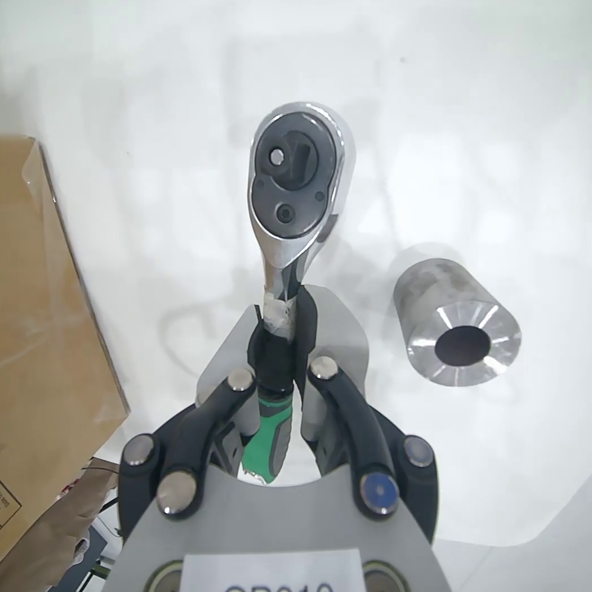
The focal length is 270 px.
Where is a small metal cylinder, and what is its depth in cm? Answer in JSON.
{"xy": [462, 338], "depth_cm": 10.1}
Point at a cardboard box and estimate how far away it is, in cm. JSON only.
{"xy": [31, 396], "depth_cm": 16.5}
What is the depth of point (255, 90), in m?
0.12
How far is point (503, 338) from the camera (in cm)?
9.3
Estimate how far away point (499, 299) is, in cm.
13.3
